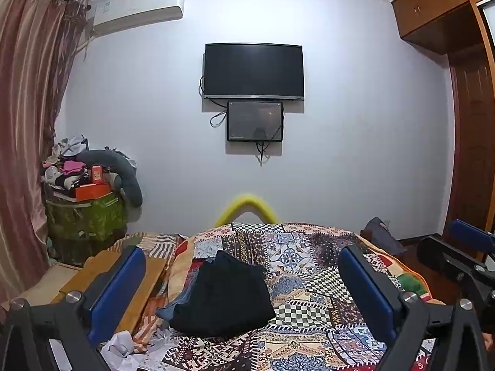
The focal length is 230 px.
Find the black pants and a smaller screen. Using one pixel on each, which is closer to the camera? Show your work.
Black pants: pixel (222, 301), depth ≈ 59.5 cm
Smaller screen: pixel (255, 121), depth ≈ 156.7 cm
Compare the depths: 59.5 < 156.7
Closer: black pants
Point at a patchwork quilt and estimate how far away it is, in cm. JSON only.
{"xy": [301, 365], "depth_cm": 30.5}
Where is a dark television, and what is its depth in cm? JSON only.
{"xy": [254, 71], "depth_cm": 149.8}
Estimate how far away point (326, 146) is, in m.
1.674
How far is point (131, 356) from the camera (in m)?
0.412
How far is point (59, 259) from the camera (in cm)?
138.5
